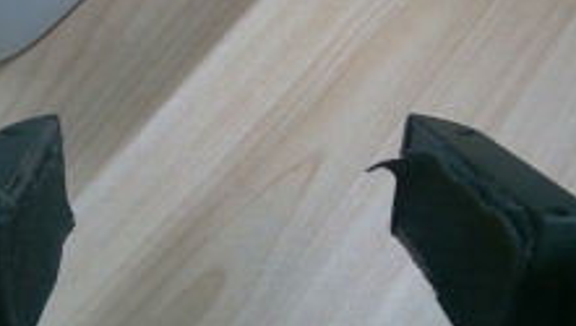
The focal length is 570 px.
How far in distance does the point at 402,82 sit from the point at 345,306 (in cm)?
8.0

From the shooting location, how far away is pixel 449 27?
0.216 m

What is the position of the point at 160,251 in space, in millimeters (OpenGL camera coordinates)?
(-39, -27, -168)

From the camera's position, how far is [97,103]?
17.6cm

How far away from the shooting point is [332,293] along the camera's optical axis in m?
0.177

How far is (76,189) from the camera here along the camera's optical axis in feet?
0.547

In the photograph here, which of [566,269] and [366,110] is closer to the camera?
[566,269]

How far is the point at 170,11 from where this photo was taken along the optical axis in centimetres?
19.2

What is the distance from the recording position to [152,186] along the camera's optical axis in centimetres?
17.3

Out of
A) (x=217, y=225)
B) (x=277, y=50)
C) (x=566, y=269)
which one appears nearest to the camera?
(x=566, y=269)

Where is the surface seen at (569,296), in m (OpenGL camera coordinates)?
(0.036, -0.017, -0.079)

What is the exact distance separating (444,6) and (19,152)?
0.174 metres

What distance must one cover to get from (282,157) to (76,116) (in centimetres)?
6.8

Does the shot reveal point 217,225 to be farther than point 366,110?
No

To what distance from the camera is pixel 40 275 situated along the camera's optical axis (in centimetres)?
8.3

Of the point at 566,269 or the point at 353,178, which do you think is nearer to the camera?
the point at 566,269

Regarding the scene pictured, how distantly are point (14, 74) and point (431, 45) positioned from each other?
144mm

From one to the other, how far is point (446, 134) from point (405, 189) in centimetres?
1.2

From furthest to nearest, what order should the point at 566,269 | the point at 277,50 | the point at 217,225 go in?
the point at 277,50, the point at 217,225, the point at 566,269

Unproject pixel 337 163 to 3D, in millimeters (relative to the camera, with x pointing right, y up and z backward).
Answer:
(15, 0, -190)

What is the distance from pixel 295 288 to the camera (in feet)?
0.571

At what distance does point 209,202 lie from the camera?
176 mm

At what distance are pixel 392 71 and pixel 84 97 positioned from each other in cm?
10.5
